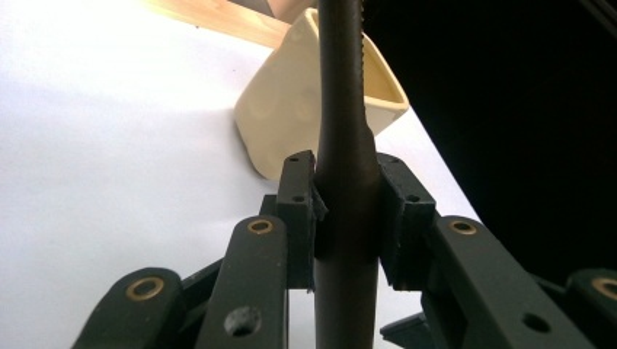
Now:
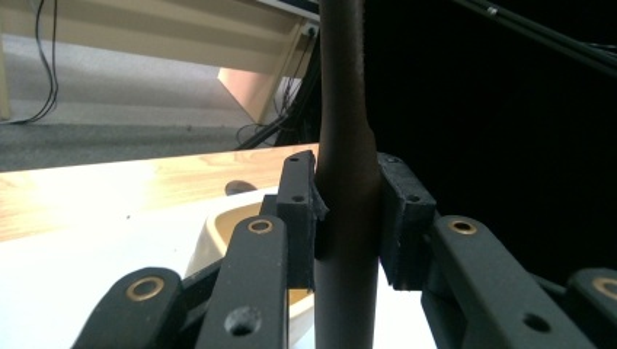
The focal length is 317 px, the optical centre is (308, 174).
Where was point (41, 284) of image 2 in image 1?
[124, 44]
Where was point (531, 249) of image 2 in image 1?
[510, 223]
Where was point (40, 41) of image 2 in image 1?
out of view
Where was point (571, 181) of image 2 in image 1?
[572, 171]
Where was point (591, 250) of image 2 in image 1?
[562, 237]
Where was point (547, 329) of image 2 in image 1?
on the gripper
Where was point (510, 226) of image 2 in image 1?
[498, 198]
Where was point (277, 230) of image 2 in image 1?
on the gripper
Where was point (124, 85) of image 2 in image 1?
out of view
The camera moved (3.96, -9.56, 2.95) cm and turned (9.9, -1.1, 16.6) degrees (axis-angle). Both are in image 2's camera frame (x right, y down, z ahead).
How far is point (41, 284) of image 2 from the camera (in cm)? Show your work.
Same point in image 1: (124, 44)
Lens distortion: small
Corrected for the turn = (124, 44) rotated by (-9.9, 1.1, -16.6) degrees = (119, 158)
Shift in y = 158 - 284 = -126 px
Pixels from centre = 158 - 174 = -16 px
Depth = (focal length × move down - pixels from centre × move ahead) / shift = (317 × (-9.56) - (-16) × 2.95) / (-126) = (-3030.52 - (-47.2)) / (-126) = -2983.32 / (-126) = 23.7 cm
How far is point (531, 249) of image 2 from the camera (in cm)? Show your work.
Same point in image 1: (510, 223)
Lens distortion: small
Corrected for the turn = (510, 223) rotated by (-9.9, 1.1, -16.6) degrees = (538, 217)
Shift in y = 217 - 249 = -32 px
Pixels from centre = 217 - 174 = 43 px
Depth = (focal length × move down - pixels from centre × move ahead) / shift = (317 × (-9.56) - 43 × 2.95) / (-32) = (-3030.52 - 126.85) / (-32) = -3157.37 / (-32) = 98.7 cm
